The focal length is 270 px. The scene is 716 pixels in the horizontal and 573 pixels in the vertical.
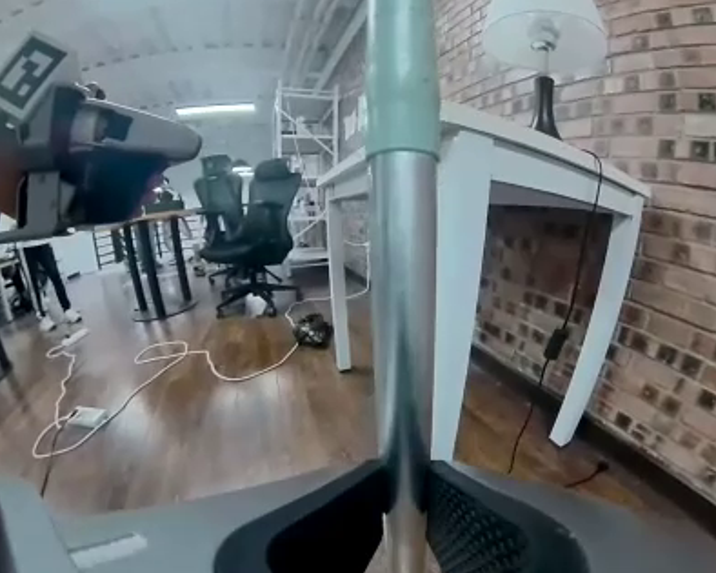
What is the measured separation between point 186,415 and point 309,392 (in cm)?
48.0

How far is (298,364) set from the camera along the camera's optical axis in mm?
1223

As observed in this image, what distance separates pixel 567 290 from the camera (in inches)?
27.05

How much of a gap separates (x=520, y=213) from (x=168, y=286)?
11.438ft

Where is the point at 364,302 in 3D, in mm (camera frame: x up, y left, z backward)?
(-120, -45, -2035)

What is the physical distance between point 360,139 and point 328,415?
217.8cm

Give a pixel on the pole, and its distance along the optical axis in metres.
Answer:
(404, 231), 0.096 metres

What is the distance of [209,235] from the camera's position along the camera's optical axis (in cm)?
262.2

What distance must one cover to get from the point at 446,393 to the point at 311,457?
1.801 feet

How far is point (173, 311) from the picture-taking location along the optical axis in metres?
2.051

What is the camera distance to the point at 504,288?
3.105ft

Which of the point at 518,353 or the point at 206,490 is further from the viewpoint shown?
the point at 518,353

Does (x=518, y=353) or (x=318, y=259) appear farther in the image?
(x=318, y=259)

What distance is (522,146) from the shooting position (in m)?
0.297

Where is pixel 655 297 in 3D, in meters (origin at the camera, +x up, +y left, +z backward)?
(0.002, -0.716, -0.438)

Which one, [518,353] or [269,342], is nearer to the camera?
[518,353]

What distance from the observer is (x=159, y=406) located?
940mm

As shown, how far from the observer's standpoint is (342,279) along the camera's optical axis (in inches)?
41.70
